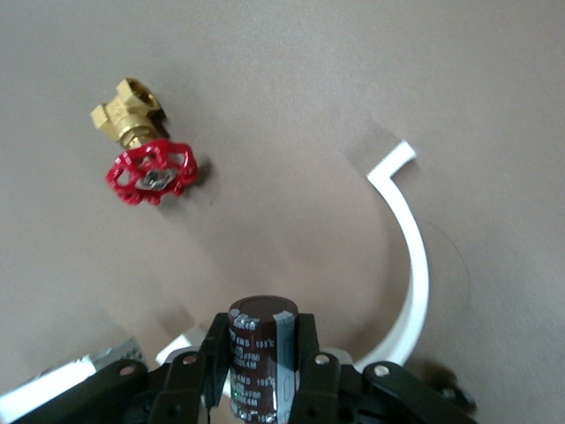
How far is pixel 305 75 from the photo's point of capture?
0.199 metres

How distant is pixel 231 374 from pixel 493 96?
186 mm

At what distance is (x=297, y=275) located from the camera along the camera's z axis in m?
0.213

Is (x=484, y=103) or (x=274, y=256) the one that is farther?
(x=274, y=256)

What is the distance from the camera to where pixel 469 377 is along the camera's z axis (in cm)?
19.4

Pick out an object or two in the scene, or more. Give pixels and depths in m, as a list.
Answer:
- red handwheel (143, 156): 0.185 m
- capacitor (262, 347): 0.132 m

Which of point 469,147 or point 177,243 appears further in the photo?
point 177,243

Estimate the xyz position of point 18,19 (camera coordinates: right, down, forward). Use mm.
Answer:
(-193, -142, 247)

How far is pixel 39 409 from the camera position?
92 mm

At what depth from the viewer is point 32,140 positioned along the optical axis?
256 millimetres

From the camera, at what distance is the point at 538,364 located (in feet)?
0.603

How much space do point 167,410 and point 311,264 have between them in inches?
5.28

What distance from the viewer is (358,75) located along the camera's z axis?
0.192 m

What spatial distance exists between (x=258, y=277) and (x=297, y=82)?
122 millimetres

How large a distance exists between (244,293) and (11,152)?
0.698ft

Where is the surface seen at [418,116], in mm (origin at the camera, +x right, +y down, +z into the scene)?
(73, -54, 186)

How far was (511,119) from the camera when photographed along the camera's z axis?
0.175 metres

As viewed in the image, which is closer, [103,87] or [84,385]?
[84,385]
